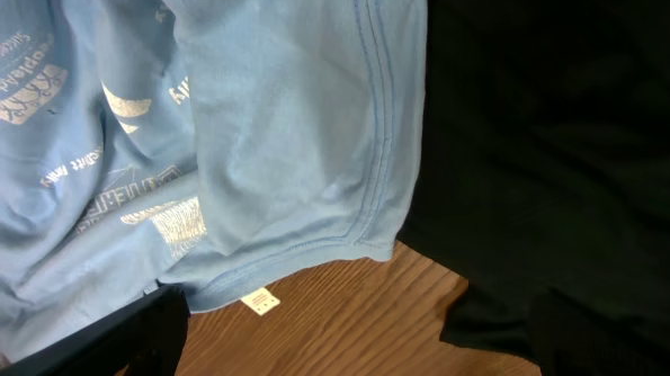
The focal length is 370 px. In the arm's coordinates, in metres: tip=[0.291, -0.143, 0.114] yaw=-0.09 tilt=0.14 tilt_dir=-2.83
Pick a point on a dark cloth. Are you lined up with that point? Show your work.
Dark cloth: pixel (566, 197)
Spot straight below the gripper: (384, 141)
Gap right in the image ≈ 0.100 m
Gap up in the image ≈ -0.029 m
Image right, in the arm's axes = (cos(yaw), sin(yaw)) = (cos(-0.09), sin(-0.09)) = (0.996, -0.090)
Image up, in the arm's axes = (-sin(yaw), cos(yaw)) = (0.090, 0.996)
Move = gap right × image right + gap up × image up = 0.100 × (0.996, -0.090) + (-0.029) × (0.090, 0.996) = (0.097, -0.038) m
Goal = tip + move = (0.291, -0.143) + (0.097, -0.038) = (0.388, -0.181) m
Distance to move = √(0.097² + (-0.038)²) = 0.104 m
Lined up (within 0.02 m)? 0.104 ≥ 0.02, so no
